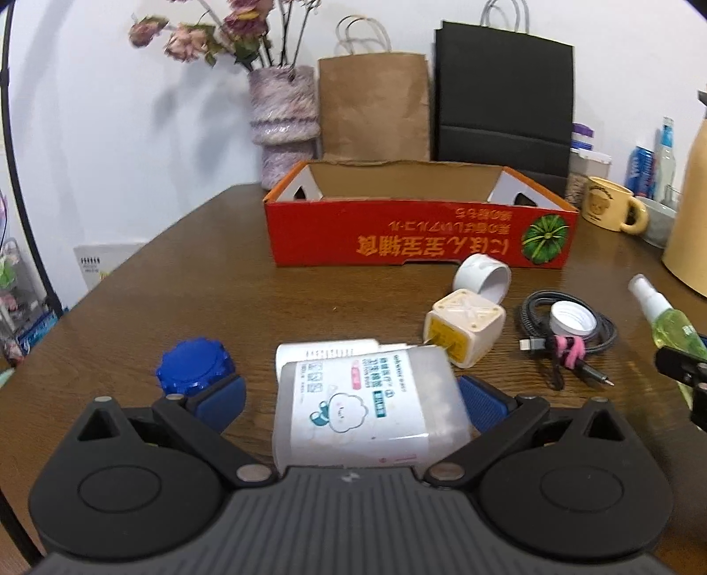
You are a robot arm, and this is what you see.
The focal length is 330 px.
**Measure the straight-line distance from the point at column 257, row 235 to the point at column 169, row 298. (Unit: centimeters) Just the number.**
15.1

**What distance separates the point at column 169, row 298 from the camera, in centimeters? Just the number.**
28.6

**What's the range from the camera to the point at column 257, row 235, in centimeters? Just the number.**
40.2

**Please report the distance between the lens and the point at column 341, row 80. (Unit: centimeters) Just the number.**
51.4

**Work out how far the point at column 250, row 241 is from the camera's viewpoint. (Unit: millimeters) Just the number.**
392

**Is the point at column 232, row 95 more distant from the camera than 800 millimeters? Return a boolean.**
False

